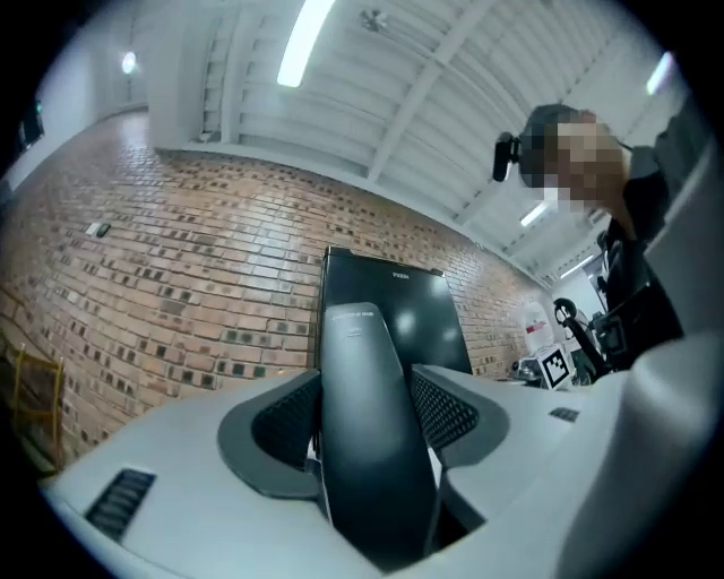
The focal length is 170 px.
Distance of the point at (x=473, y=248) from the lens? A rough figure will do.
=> 2.0 metres
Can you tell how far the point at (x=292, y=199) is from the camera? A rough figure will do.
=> 1.0 metres
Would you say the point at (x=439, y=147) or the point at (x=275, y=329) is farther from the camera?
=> the point at (x=439, y=147)
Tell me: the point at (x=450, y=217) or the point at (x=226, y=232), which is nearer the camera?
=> the point at (x=226, y=232)
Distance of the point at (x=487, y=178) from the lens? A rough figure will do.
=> 1.7 metres
